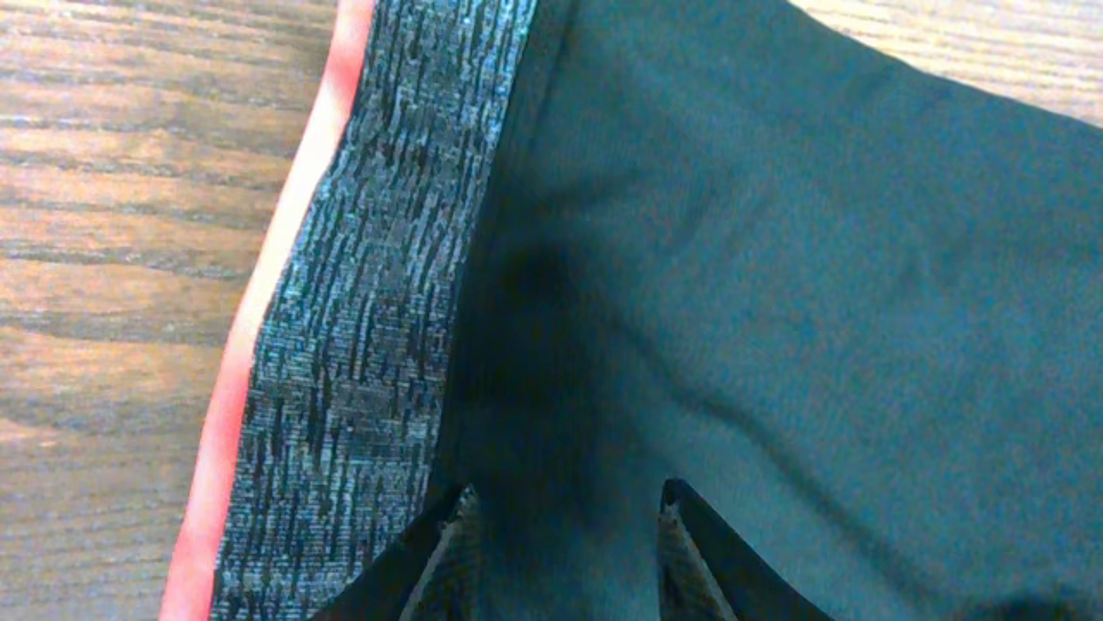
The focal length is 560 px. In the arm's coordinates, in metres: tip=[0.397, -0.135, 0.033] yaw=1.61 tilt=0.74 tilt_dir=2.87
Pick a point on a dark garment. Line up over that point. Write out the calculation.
Dark garment: at (776, 302)
Spot straight below the gripper: (509, 493)
Gap right in the image ≈ 0.079 m
Gap up in the image ≈ 0.052 m
Image right, in the arm's axes = (cos(yaw), sin(yaw)) = (cos(1.61), sin(1.61)) = (-0.039, 0.999)
Image up, in the arm's axes = (-sin(yaw), cos(yaw)) = (-0.999, -0.039)
Move = gap right × image right + gap up × image up = 0.079 × (-0.039, 0.999) + 0.052 × (-0.999, -0.039) = (-0.055, 0.077) m
New position = tip + move = (0.397, -0.135) + (-0.055, 0.077) = (0.342, -0.058) m
Length of the move = √((-0.055)² + 0.077²) = 0.095 m
Already lined up (within 0.02 m)? 0.095 ≥ 0.02, so no
